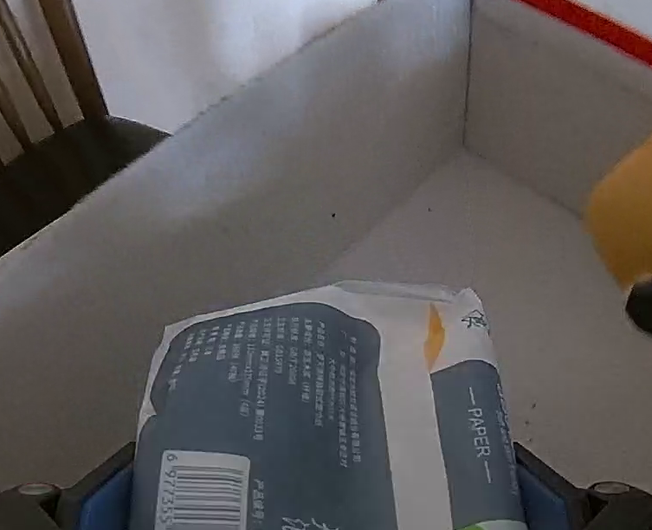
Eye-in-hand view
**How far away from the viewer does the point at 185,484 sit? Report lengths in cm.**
11.7 cm or so.

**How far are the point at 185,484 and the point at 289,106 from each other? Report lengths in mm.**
My estimate is 137 mm.

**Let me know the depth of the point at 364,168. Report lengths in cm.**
Close to 26.8 cm.

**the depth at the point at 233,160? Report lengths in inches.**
Somewhere near 8.2 in.

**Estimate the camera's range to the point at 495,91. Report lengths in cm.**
Somewhere near 28.4 cm.

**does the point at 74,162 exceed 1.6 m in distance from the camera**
no

